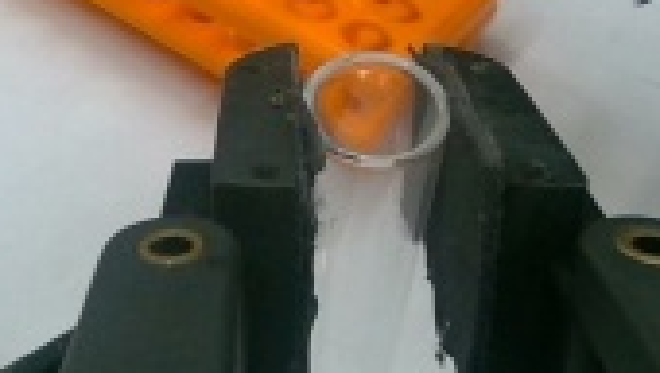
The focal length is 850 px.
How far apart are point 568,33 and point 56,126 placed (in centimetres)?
23.8

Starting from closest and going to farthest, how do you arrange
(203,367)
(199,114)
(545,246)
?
1. (203,367)
2. (545,246)
3. (199,114)

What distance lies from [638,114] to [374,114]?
293mm

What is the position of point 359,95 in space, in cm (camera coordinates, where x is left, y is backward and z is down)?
(-0.3, -9.7, -1.1)

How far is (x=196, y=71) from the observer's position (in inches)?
12.94

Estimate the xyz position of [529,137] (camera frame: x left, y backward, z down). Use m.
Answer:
(-0.020, -0.087, -0.005)

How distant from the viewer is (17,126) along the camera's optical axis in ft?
0.957

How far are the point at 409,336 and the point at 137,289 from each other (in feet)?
0.678

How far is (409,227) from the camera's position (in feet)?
0.321

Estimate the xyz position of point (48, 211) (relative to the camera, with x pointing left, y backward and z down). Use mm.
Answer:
(92, -271, 8)

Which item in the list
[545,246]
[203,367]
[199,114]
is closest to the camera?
[203,367]

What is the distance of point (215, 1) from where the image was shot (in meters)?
0.290

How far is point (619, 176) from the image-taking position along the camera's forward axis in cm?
33.5

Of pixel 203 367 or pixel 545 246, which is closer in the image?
pixel 203 367

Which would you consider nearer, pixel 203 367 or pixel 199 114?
pixel 203 367

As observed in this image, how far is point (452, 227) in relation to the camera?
3.63 inches

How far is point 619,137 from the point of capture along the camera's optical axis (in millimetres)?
351

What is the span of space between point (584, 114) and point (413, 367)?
5.95 inches

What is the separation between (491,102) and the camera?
94 millimetres

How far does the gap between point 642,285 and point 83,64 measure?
0.282 m

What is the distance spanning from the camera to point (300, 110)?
0.302 ft

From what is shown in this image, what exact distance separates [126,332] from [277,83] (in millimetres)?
42
